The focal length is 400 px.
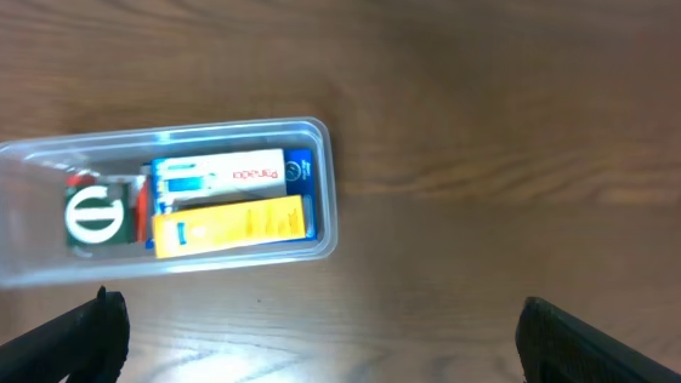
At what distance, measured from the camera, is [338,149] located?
466mm

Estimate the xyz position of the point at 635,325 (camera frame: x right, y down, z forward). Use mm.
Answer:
(342, 156, 474)

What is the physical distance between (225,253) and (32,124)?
0.973 feet

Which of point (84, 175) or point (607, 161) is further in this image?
point (607, 161)

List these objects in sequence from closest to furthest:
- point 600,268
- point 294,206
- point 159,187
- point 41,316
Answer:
point 294,206 → point 159,187 → point 41,316 → point 600,268

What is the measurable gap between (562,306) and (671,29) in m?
0.373

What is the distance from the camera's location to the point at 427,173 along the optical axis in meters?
0.472

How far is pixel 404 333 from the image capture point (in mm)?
456

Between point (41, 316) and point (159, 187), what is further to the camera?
point (41, 316)

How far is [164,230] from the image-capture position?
0.363 metres

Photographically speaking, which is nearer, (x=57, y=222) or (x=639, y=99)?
(x=57, y=222)

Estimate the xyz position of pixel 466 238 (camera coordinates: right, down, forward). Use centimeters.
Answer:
(14.7, 5.4, 46.9)

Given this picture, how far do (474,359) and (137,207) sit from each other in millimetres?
408

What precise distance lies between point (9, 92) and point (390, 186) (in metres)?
0.469

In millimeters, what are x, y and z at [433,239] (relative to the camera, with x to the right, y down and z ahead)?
(108, 56, 467)

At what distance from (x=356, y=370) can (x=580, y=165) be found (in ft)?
1.181

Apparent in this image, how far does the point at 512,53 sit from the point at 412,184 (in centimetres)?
20.8

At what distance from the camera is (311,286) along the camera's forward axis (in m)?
0.453

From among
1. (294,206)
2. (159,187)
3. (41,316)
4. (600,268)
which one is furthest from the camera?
(600,268)

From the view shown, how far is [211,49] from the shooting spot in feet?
1.530

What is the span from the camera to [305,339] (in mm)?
448

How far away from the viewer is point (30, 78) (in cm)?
44.9

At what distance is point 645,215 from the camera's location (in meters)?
0.485
